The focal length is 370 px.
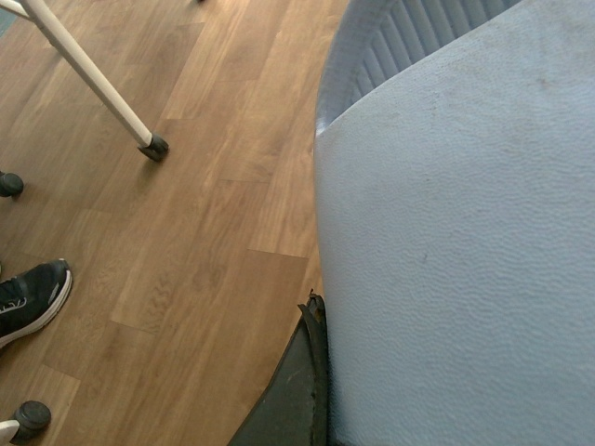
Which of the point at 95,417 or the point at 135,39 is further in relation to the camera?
the point at 135,39

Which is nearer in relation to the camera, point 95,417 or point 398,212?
point 398,212

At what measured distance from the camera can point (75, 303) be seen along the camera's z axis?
2.277 ft

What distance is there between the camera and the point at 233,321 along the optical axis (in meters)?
0.574

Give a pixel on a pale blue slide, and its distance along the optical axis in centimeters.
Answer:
(446, 242), 6.0 centimeters

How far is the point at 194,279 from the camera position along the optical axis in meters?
0.628

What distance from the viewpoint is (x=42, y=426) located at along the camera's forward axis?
0.587 m

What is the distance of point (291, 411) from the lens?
0.061 m

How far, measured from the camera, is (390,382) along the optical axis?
2.56 inches

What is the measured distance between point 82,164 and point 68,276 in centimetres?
30.3

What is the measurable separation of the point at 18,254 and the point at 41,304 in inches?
9.22

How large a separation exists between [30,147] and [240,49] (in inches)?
24.44

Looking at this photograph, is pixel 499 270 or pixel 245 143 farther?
pixel 245 143

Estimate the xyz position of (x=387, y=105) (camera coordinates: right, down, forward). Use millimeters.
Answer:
(17, -24, 72)

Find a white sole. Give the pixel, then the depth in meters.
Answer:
(52,309), 0.660 meters

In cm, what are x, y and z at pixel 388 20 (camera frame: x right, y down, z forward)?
(2.2, -5.1, 9.1)

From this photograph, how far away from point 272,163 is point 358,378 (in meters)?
0.623

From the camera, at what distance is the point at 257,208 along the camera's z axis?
2.110 ft

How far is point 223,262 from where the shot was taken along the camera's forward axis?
0.622 m
